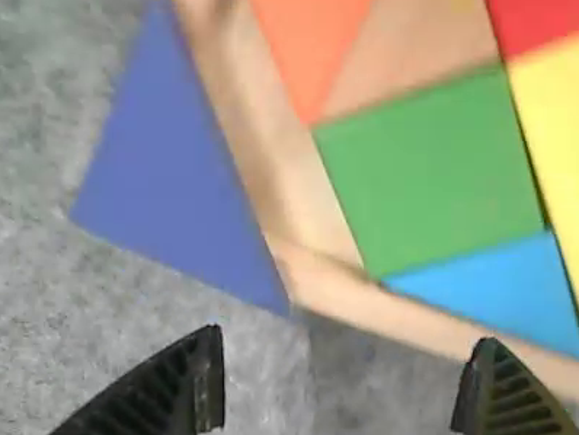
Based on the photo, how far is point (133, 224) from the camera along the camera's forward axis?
13.9 cm

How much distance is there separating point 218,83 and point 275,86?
0.038 ft

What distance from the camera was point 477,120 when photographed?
0.12m

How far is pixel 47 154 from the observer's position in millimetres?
145

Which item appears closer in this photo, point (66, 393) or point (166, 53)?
point (166, 53)

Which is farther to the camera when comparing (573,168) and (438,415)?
(438,415)

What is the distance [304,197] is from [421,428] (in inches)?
2.87

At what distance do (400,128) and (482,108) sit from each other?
0.049 ft

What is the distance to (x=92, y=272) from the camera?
15.8 centimetres

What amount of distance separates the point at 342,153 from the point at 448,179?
0.84 inches

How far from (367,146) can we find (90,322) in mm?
86

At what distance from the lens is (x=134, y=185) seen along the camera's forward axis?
0.14 metres

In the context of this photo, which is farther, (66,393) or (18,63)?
(66,393)

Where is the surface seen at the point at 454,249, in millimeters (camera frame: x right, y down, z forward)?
(34, 7, 135)

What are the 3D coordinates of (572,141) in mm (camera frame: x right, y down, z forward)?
(52, -14, 123)

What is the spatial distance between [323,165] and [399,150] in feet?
0.05

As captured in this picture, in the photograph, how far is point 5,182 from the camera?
0.15 meters

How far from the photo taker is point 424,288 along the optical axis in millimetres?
141

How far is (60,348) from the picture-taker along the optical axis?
17.0 cm

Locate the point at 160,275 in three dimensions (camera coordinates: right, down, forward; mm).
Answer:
(-31, 14, 157)

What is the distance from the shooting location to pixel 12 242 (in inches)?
6.15
